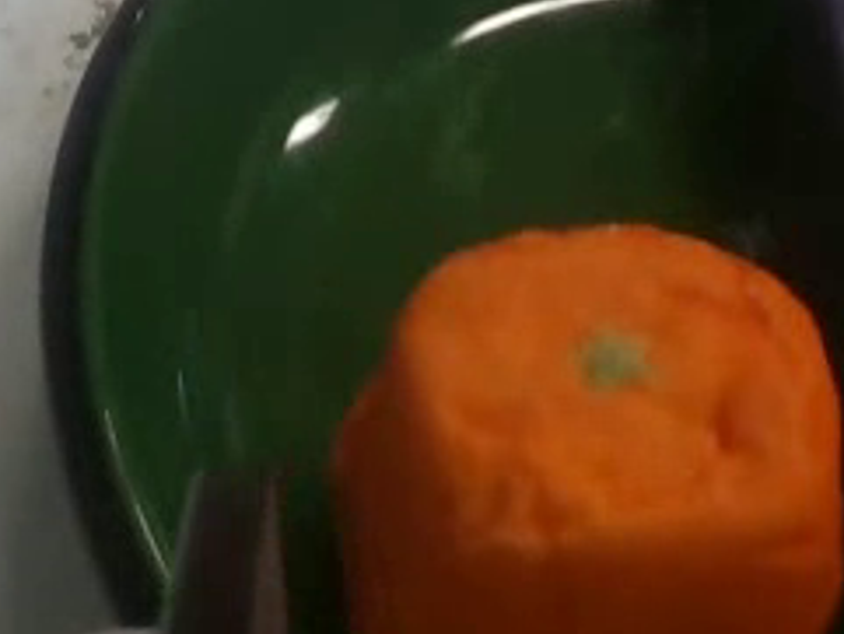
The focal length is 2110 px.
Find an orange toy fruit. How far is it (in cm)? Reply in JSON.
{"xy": [590, 453], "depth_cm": 24.0}
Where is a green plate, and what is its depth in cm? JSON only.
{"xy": [471, 15], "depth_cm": 34.1}
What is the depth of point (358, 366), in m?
0.299
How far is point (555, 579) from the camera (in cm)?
23.7
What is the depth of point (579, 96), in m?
0.338
